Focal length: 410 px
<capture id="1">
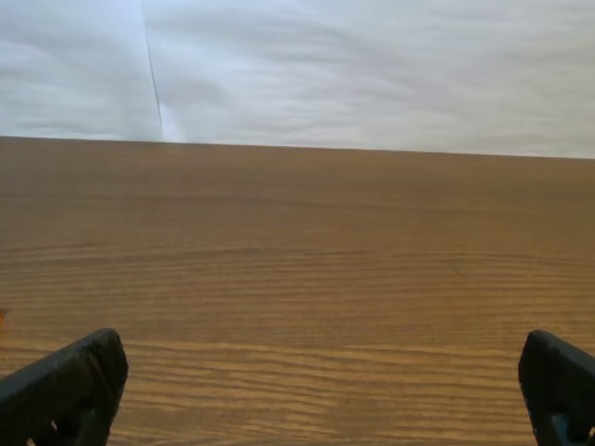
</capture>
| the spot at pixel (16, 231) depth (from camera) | 43.3 centimeters |
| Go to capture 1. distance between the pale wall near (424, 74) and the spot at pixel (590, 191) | 27.5 centimeters |
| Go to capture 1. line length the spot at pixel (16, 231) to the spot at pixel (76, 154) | 19.1 centimeters |
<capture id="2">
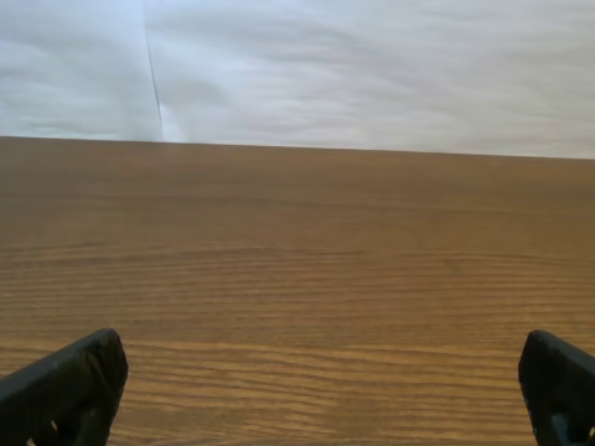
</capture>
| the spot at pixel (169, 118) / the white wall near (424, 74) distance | 37.3 centimeters |
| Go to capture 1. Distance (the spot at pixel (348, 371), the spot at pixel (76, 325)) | 21.4 centimeters |
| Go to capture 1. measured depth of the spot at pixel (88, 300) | 34.9 centimeters |
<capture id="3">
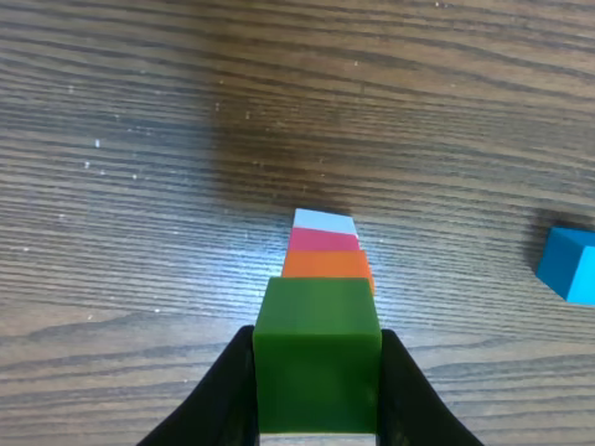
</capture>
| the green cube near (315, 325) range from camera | 8.3 centimeters |
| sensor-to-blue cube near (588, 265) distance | 15.6 centimeters |
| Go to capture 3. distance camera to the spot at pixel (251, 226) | 18.5 centimeters |
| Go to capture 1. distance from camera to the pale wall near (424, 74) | 55.0 centimeters |
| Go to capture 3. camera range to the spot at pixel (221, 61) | 16.6 centimeters |
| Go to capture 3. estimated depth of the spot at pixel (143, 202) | 18.4 centimeters |
